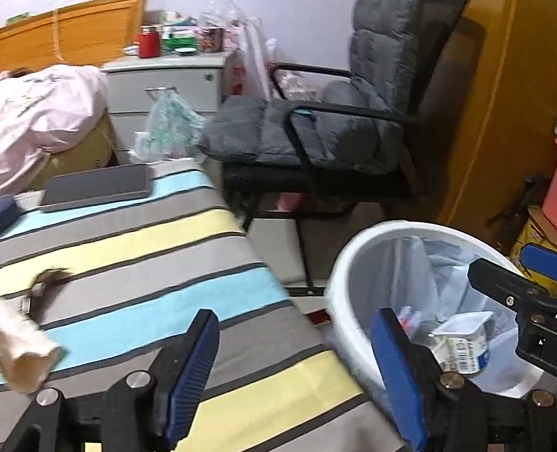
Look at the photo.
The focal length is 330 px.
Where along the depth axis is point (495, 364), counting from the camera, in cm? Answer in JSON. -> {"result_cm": 29.4}
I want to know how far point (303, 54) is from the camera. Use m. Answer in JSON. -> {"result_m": 1.209}
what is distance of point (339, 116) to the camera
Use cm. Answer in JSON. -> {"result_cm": 64.0}
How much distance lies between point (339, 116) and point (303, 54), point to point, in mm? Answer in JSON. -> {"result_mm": 742}
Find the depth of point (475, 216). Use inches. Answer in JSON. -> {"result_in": 28.2}
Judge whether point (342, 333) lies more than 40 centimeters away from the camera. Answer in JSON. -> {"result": false}
